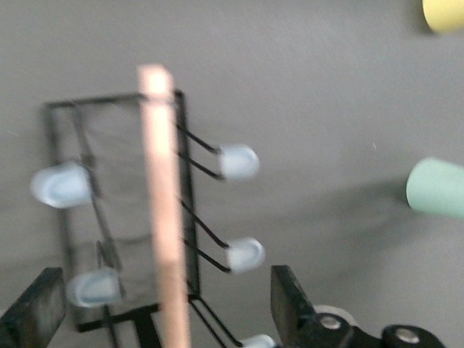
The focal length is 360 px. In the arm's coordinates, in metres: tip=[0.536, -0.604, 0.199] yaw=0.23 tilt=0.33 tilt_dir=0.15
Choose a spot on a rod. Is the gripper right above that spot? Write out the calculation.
Rod: at (164, 206)
Spot straight below the gripper: (115, 197)
Gap right in the image ≈ 0.015 m
Gap up in the image ≈ 0.022 m, after correcting for the viewing angle (in raw pixels, the point is below the landing spot)
Image right, in the arm's axes = (cos(yaw), sin(yaw)) = (cos(0.23), sin(0.23)) = (0.974, 0.228)
Image up, in the arm's axes = (-sin(yaw), cos(yaw)) = (-0.228, 0.974)
Move = gap right · image right + gap up · image up = 0.015 · (0.974, 0.228) + 0.022 · (-0.228, 0.974) = (0.010, 0.025) m
New position = tip + move = (0.536, -0.604) + (0.010, 0.025) = (0.546, -0.579) m
Distance to move = √(0.010² + 0.025²) = 0.027 m
Lined up (within 0.02 m)? 0.027 ≥ 0.02, so no
